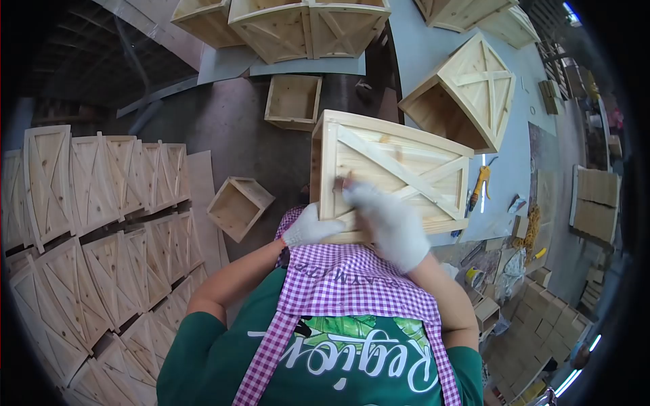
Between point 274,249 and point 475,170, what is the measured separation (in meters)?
0.733

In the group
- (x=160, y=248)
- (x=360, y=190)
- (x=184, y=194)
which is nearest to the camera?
(x=360, y=190)

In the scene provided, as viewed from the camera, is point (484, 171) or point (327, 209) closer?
point (327, 209)

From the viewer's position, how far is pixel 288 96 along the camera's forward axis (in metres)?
0.990

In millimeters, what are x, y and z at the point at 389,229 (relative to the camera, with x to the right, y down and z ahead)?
(99, 31, 284)

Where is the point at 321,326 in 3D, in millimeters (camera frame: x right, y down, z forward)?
(2, 123, 189)

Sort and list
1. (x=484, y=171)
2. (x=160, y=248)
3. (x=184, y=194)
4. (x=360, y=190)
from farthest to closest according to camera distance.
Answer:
(x=184, y=194)
(x=160, y=248)
(x=484, y=171)
(x=360, y=190)

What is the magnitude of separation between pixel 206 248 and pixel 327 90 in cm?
130.1

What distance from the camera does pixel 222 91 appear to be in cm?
117.3

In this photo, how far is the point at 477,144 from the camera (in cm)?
52.2

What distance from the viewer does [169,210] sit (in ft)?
3.182

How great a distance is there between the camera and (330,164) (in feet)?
1.124

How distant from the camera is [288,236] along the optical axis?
0.366 m

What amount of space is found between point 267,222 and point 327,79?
104.6 centimetres

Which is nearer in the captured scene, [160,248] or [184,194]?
[160,248]

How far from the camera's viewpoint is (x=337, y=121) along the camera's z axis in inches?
13.06

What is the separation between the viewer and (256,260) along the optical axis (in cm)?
35.6

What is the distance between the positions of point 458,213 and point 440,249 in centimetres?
32.1

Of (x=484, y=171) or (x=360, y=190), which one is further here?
(x=484, y=171)

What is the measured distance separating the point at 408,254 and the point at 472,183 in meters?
0.556

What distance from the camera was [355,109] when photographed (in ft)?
3.991

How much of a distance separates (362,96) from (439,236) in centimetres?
96.5

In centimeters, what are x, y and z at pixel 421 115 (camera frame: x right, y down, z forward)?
(31.9, -28.9, 54.9)
